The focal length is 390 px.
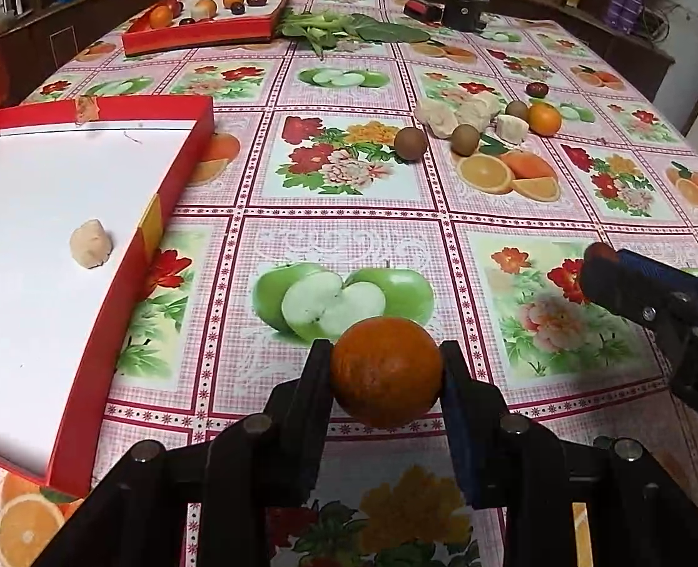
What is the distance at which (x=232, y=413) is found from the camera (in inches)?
5.83

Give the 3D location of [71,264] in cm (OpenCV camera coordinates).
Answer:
(-15.8, -0.7, 17.7)

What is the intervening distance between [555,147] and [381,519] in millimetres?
319

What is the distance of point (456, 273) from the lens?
20.0 cm

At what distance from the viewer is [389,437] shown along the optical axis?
14.7 centimetres

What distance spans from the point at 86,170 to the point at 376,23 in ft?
1.342

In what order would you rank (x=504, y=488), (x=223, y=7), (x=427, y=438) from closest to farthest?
(x=504, y=488) → (x=427, y=438) → (x=223, y=7)

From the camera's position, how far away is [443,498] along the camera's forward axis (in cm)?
13.1

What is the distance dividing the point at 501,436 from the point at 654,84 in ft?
6.141

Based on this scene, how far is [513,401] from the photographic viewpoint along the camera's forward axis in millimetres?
157

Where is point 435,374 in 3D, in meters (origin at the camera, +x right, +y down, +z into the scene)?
(0.024, 0.026, 0.104)

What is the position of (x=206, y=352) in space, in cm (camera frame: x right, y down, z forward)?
(-6.4, 3.2, 16.4)

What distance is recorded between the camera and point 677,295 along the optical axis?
3.62 inches

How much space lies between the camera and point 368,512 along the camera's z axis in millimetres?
128

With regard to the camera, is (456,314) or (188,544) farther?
(456,314)

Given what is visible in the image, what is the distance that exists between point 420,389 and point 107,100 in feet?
1.013

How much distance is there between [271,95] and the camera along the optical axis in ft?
0.994

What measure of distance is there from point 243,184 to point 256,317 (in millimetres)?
97

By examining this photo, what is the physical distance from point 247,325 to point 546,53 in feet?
1.897

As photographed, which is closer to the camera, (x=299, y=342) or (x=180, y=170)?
(x=299, y=342)

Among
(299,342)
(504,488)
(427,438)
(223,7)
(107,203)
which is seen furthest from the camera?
(223,7)

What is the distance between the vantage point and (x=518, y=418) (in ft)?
0.257

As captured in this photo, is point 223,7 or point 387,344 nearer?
point 387,344
